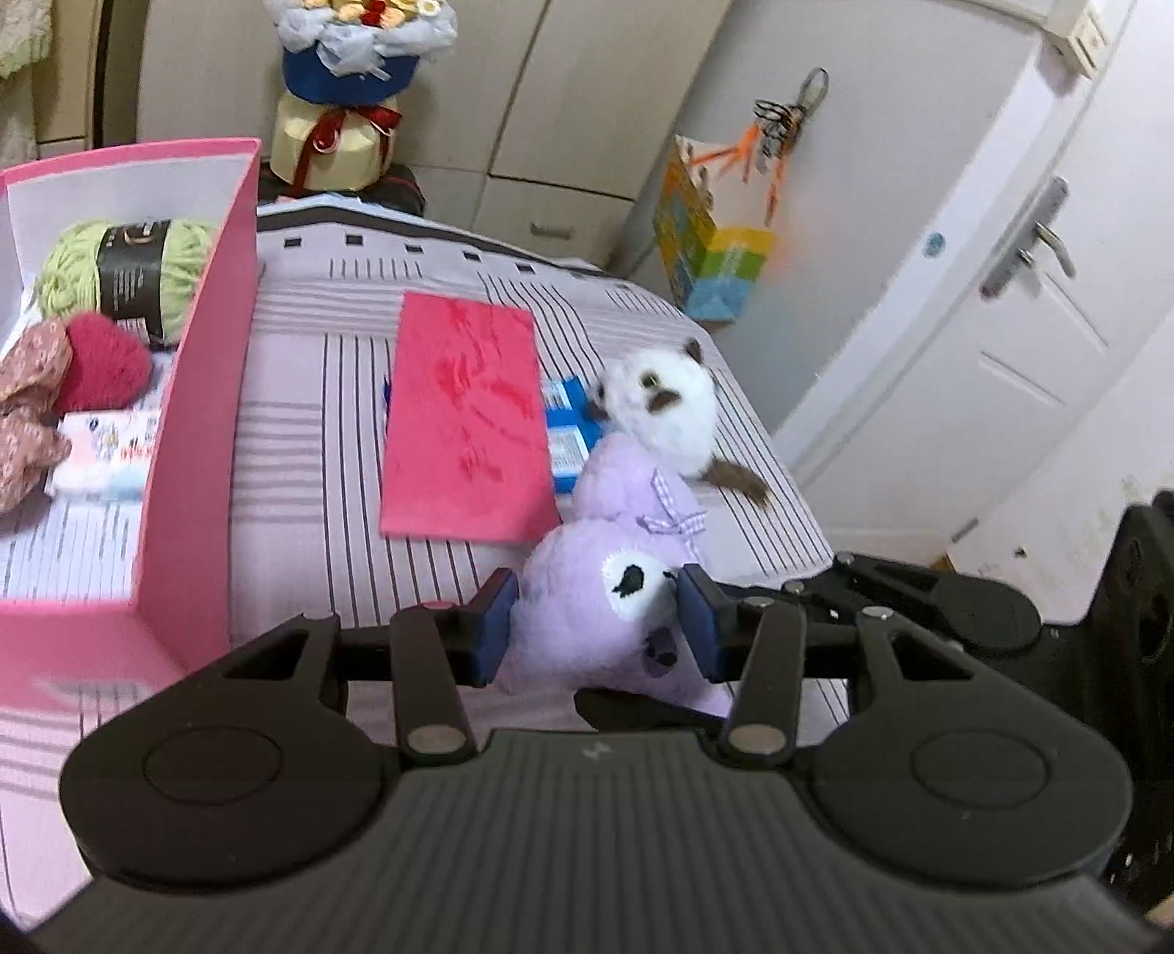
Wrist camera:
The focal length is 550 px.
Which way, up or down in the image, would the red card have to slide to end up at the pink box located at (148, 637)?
Down.
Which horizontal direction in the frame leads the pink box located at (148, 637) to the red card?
Right.
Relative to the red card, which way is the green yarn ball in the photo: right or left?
Left.
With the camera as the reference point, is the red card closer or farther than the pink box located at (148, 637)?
Farther.
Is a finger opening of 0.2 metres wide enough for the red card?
Yes.
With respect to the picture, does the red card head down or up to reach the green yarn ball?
Up.
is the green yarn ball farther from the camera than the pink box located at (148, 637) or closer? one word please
Farther.
